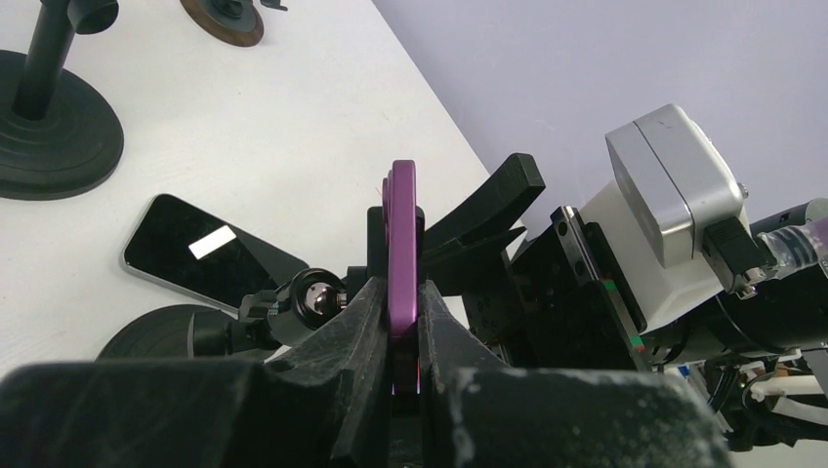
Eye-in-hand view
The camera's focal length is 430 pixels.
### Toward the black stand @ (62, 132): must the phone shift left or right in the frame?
left

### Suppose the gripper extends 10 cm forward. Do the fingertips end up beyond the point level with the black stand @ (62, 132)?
No.

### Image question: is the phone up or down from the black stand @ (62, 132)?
down

